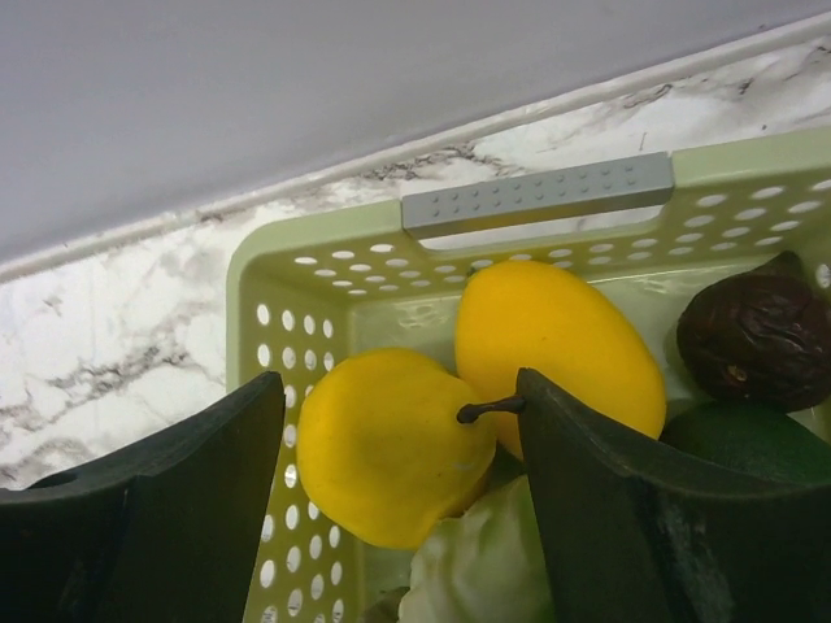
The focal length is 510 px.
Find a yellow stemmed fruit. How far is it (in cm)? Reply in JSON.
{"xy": [391, 448], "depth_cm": 15.7}
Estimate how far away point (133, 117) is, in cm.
21.9
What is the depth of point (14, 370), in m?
0.314
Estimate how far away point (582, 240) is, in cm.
17.9
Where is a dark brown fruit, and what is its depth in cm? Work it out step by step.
Position in the image: (760, 331)
Edges: (731, 277), (791, 411)
Size in pixels = sqrt((791 - 731)**2 + (411 - 277)**2) = 147 px
Real size ~ 4.7 cm
Depth = focal length * real size / size in pixels = 510 * 4.7 / 147 = 16.3 cm
